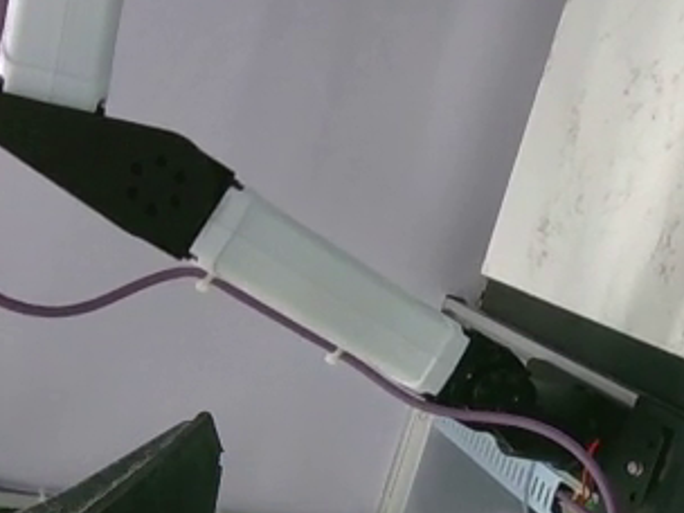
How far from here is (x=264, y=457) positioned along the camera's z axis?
3.074 feet

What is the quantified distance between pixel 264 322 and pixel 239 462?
5.95 inches

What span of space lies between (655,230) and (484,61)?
34.8cm

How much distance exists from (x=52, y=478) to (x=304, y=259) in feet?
1.500

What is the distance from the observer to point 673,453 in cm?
57.3

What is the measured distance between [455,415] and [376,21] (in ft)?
1.509

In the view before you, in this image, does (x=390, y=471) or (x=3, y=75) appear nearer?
(x=3, y=75)

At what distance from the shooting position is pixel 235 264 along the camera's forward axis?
1.780 feet

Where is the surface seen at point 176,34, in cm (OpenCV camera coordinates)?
(-14.8, -20.1, 84.6)

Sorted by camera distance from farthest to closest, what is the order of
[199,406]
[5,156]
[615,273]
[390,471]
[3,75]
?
[390,471], [199,406], [5,156], [615,273], [3,75]

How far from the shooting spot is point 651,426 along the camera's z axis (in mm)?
593

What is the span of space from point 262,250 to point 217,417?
413 mm

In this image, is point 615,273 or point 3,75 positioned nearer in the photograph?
point 3,75

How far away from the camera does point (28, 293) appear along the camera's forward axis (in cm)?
83.7

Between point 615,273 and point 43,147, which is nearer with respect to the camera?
point 43,147

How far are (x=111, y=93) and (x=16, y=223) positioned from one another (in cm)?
14.3

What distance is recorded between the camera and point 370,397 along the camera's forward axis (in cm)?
96.3

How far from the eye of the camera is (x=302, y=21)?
879 millimetres

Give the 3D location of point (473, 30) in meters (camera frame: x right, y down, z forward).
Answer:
(0.140, -0.237, 0.932)

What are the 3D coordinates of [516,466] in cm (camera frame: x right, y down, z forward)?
(15.3, 18.5, 75.2)

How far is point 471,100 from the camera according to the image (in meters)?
0.945

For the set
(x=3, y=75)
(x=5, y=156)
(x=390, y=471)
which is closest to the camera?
(x=3, y=75)

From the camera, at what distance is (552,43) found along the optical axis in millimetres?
894
